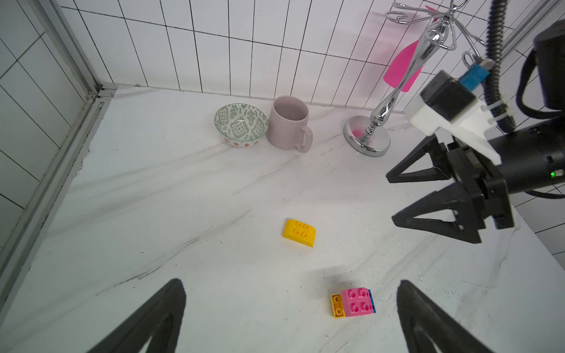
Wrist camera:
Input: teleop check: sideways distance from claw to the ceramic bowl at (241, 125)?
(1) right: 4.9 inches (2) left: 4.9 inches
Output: 2
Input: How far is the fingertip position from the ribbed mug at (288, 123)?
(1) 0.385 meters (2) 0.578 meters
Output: 1
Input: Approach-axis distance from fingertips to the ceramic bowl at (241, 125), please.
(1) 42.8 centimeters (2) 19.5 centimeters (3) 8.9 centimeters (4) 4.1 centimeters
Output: 1
